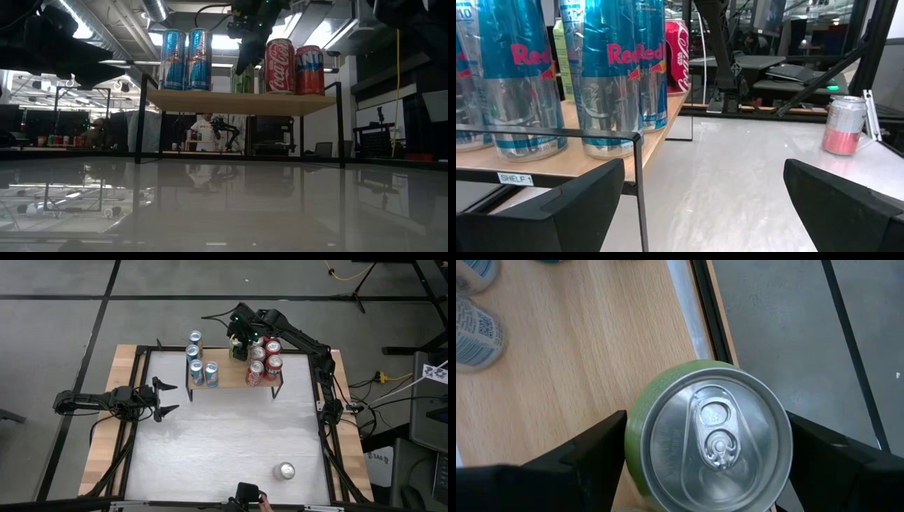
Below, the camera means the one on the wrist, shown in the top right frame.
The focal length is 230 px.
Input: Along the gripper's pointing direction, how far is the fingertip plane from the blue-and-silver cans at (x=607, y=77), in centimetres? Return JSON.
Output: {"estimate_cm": 6.1}
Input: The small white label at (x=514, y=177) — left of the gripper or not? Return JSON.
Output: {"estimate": true}
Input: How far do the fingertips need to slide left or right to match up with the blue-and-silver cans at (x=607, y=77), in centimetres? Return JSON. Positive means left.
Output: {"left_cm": 6.2}
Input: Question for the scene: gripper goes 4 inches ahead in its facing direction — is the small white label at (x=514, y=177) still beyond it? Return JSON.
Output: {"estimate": false}
